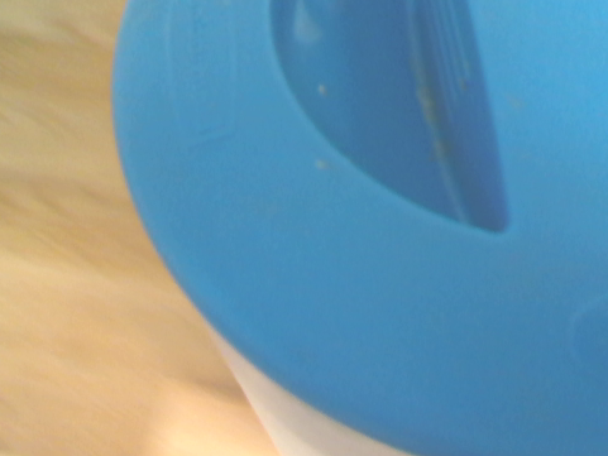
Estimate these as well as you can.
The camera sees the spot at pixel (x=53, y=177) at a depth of 49.0 cm.
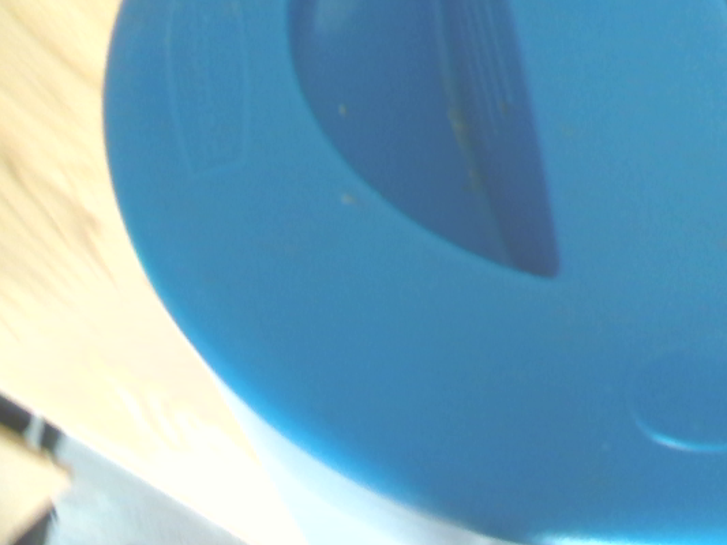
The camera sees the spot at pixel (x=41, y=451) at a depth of 57.6 cm.
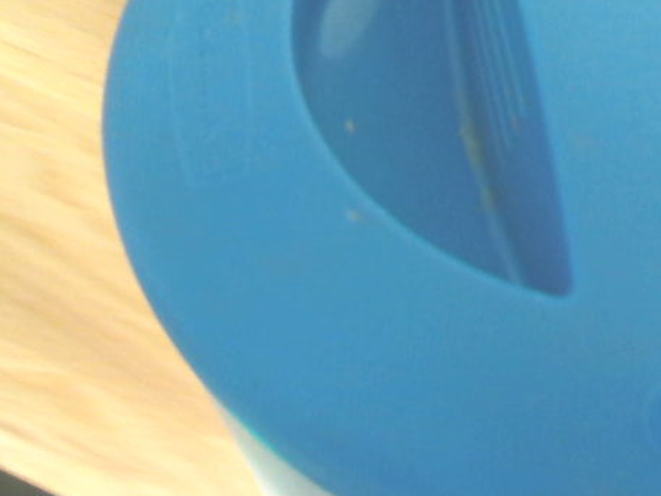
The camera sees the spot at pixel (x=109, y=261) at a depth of 38.0 cm.
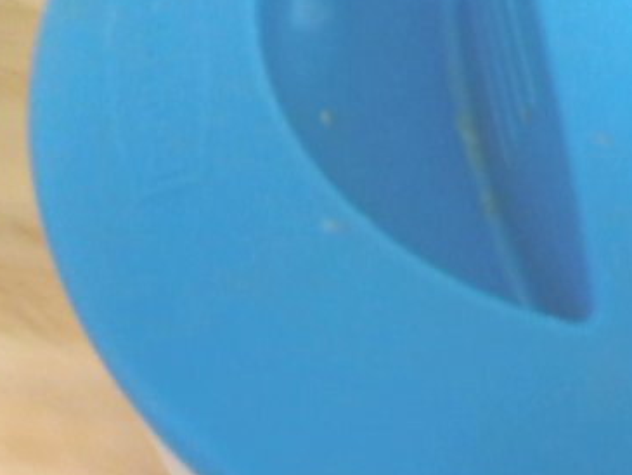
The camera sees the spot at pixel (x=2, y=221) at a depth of 46.3 cm.
